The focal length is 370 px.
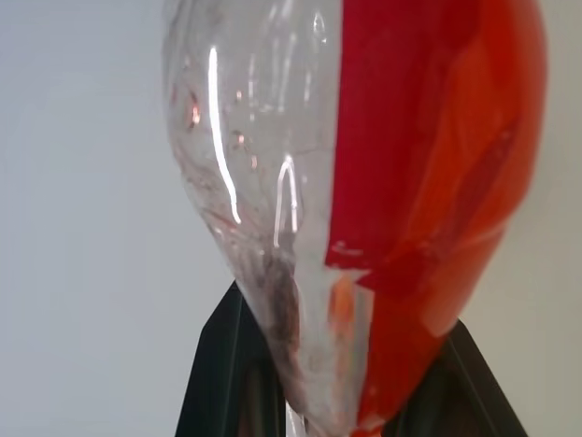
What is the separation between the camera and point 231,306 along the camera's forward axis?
7.2 centimetres

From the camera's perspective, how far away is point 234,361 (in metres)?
0.061

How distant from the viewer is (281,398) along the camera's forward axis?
70mm

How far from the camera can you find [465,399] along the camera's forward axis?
61mm

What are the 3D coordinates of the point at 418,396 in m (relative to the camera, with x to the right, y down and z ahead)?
(0.024, 0.033, 0.069)

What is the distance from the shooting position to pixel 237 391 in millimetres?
57

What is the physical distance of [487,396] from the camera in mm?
60

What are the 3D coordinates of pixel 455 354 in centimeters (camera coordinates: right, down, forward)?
(3.0, 2.5, 6.6)

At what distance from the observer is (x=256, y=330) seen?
0.224ft

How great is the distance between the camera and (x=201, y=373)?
0.061 meters

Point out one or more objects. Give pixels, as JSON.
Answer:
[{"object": "bottle", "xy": [363, 180]}]
